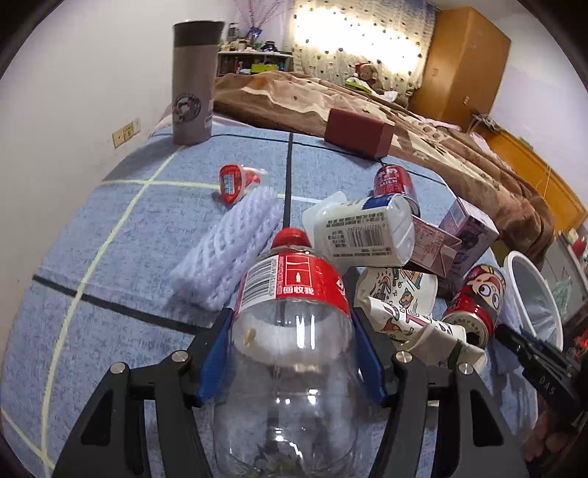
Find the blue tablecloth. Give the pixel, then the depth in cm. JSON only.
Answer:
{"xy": [110, 239], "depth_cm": 16.0}

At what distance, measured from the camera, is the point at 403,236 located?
13.0 centimetres

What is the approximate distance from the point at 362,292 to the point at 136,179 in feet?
0.90

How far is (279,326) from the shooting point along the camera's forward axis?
0.09 m

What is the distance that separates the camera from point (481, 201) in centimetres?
55.7

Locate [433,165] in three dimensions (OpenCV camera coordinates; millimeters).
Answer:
(437, -271, 555)

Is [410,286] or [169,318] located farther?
[410,286]

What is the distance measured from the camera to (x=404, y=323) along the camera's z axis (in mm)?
116

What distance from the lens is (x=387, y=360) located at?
0.07m

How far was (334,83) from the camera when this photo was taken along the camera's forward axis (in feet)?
6.46

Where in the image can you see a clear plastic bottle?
(290,331)

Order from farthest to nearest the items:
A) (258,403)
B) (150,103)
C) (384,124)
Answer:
(150,103), (384,124), (258,403)

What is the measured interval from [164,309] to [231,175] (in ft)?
0.46

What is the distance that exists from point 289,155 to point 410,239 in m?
0.23

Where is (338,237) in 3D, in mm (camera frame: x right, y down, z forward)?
(31, -11, 147)

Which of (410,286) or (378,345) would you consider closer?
(378,345)

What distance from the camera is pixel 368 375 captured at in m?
0.08

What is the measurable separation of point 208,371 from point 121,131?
1349 millimetres

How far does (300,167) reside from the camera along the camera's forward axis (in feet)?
0.94
